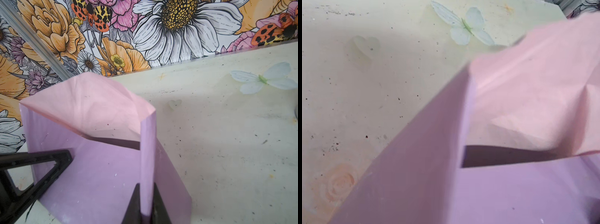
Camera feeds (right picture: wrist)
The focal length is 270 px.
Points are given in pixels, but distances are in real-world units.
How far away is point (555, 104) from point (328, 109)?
7.55 inches

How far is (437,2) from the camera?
424mm

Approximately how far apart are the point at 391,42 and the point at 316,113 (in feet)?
0.45

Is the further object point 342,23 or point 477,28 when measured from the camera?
point 477,28

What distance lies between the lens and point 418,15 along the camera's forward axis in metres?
0.38

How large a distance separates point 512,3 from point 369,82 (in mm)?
389

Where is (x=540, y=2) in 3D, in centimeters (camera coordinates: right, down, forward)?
(19.1, -23.1, 63.9)

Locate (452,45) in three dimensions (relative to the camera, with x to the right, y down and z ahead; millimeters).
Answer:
(-1, -92, 394)

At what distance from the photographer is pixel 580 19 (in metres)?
0.11

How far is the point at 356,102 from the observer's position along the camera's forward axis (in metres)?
0.26

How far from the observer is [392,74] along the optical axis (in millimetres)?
304

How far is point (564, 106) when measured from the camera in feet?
0.49

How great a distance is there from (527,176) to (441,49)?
10.21 inches

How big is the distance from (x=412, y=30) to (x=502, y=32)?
0.19 metres

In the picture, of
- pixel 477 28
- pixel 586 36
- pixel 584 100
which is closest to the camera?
pixel 586 36

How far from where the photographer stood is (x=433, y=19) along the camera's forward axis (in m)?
0.40

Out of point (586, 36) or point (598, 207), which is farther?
point (598, 207)

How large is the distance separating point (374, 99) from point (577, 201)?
19.5 centimetres

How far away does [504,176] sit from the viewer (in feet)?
0.47

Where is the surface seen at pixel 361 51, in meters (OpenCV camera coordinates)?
(-0.105, -0.066, 0.294)

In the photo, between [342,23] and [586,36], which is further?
[342,23]

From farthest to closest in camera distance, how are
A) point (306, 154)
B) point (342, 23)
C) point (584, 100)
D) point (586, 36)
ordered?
point (342, 23), point (306, 154), point (584, 100), point (586, 36)

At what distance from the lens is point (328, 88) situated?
0.815 feet
